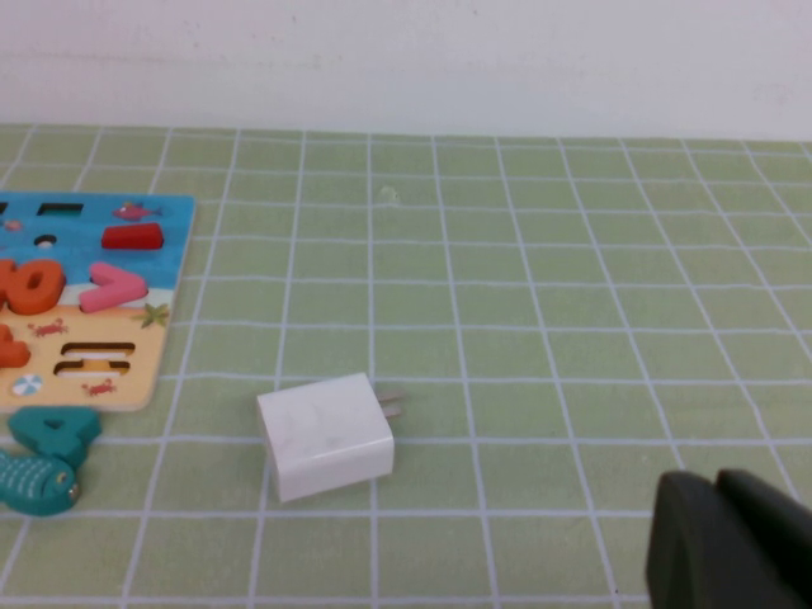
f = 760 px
Input: Please work out how wide the white plug block is. Measure in centimeters. Round it. Number only.
Output: 5
